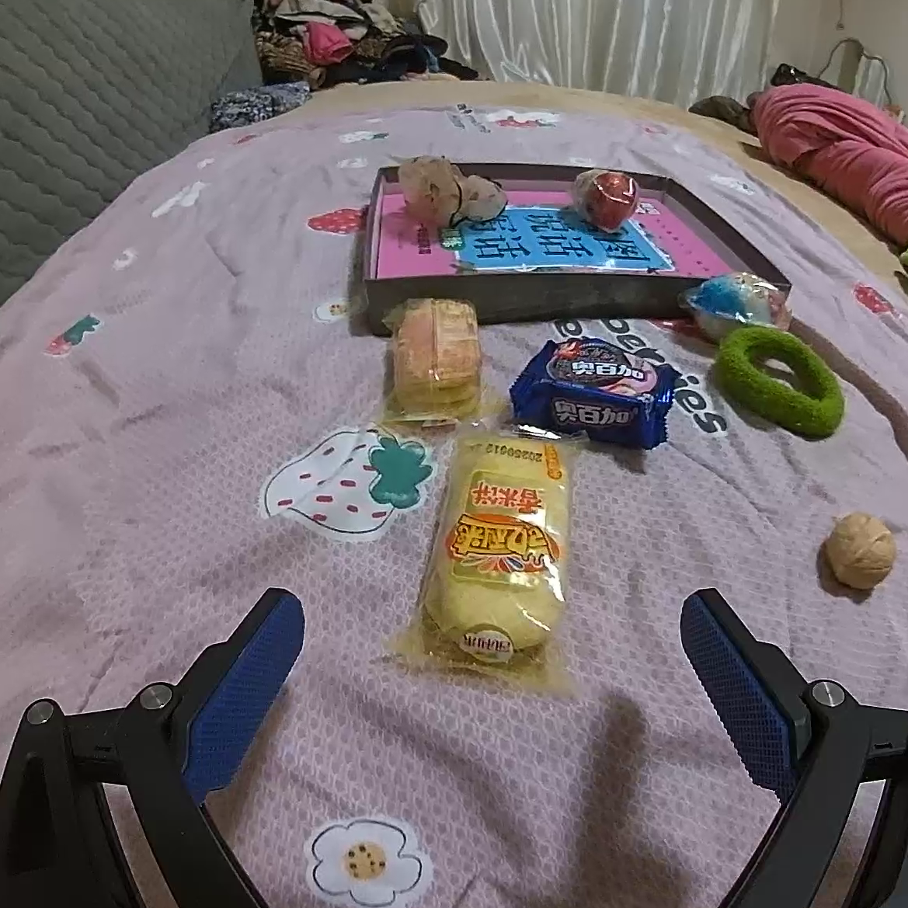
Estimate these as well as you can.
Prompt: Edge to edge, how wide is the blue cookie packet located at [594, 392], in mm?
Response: 71 millimetres

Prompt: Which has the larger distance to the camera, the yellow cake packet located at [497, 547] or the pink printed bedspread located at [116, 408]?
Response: The pink printed bedspread

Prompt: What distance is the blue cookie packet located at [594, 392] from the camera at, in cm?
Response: 20.2 centimetres

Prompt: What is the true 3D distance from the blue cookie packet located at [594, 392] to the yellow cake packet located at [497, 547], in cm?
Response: 8.8 centimetres

